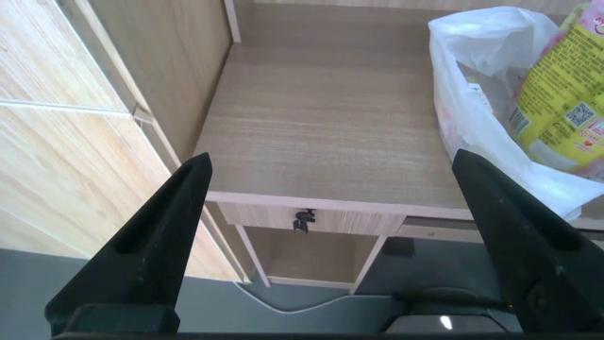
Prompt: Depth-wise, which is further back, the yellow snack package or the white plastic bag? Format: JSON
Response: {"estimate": "white plastic bag"}

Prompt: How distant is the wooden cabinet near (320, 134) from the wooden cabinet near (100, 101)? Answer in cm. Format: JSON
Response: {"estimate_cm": 28.1}

